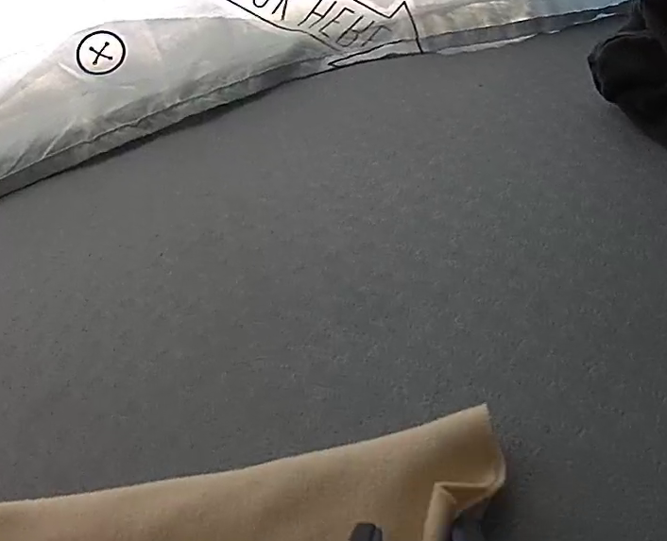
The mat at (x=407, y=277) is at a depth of ten inches.
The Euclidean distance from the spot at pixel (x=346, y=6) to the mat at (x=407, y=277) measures nine inches.
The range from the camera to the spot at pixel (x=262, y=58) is fifteen inches.
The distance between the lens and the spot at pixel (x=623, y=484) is six inches.
